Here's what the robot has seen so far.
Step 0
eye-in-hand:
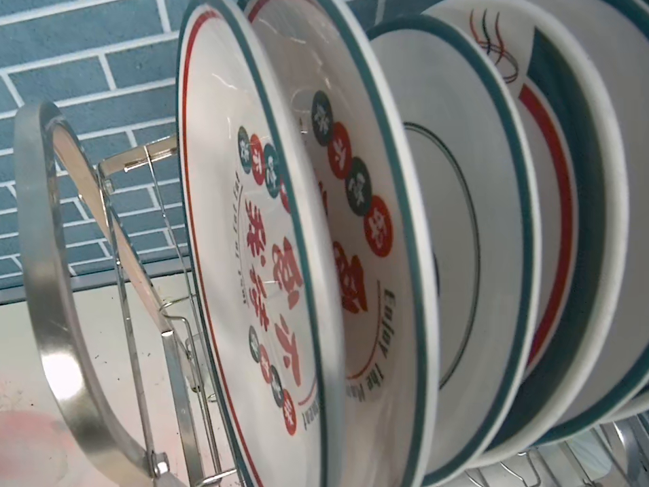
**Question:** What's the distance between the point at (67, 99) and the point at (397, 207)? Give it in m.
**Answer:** 0.407 m

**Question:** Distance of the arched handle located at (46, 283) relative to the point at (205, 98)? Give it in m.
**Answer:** 0.109 m

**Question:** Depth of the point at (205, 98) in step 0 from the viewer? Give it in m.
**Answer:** 0.205 m

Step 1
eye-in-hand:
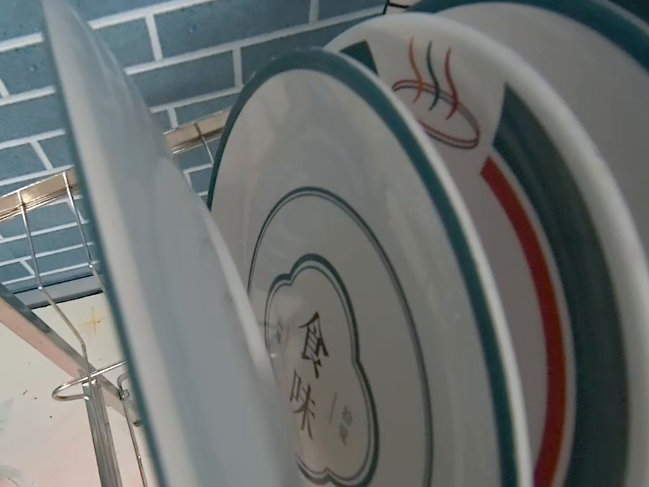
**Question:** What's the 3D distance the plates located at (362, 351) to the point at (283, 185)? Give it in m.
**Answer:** 0.058 m

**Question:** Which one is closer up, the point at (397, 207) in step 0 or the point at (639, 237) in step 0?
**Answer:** The point at (397, 207) in step 0

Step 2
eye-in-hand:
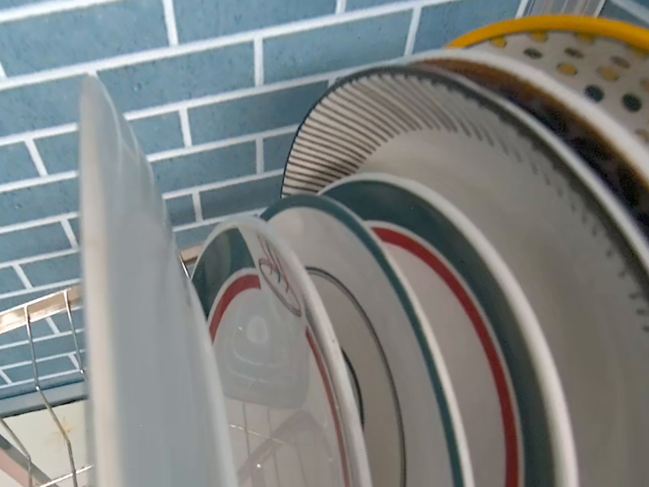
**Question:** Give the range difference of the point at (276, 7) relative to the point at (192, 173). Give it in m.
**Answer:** -0.062 m

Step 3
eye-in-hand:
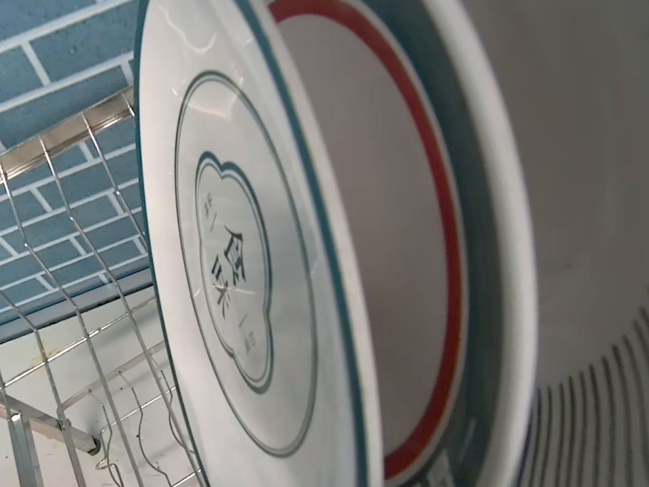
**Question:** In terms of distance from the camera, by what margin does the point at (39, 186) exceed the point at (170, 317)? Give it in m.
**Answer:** 0.192 m

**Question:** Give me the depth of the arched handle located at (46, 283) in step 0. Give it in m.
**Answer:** 0.131 m

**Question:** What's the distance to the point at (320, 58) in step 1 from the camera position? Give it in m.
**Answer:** 0.123 m

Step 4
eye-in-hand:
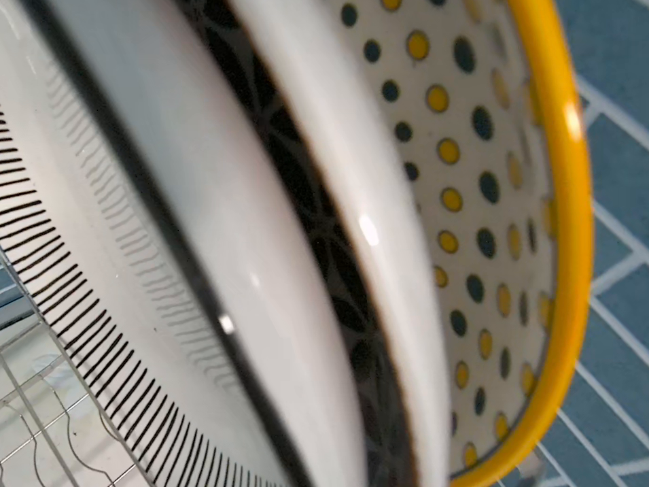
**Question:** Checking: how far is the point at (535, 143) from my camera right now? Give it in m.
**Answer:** 0.077 m

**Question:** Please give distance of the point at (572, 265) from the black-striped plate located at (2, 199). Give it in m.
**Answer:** 0.187 m

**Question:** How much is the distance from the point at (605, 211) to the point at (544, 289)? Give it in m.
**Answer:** 0.237 m

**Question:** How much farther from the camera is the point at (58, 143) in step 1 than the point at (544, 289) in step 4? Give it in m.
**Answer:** 0.286 m

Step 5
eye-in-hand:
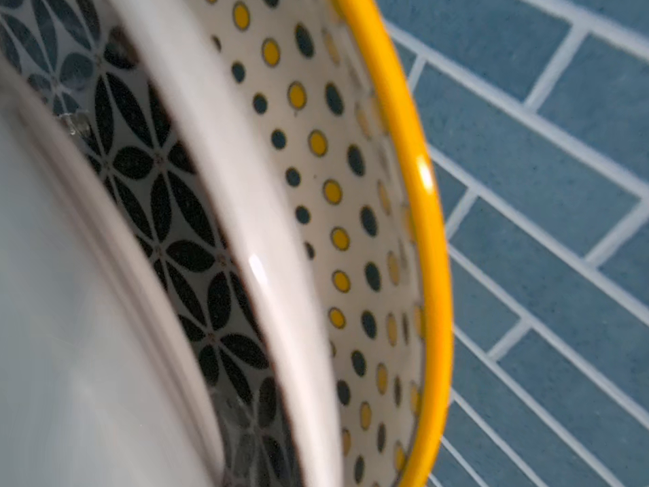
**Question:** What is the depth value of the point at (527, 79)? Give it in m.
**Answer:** 0.260 m

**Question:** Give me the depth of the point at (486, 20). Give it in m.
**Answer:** 0.265 m

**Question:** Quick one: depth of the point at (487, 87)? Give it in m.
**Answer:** 0.274 m

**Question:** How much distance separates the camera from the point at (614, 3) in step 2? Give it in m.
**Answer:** 0.412 m

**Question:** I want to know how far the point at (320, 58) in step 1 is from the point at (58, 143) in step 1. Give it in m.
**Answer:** 0.344 m

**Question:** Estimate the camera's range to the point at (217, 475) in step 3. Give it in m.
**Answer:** 0.177 m

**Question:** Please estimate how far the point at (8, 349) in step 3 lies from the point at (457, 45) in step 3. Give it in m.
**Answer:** 0.594 m

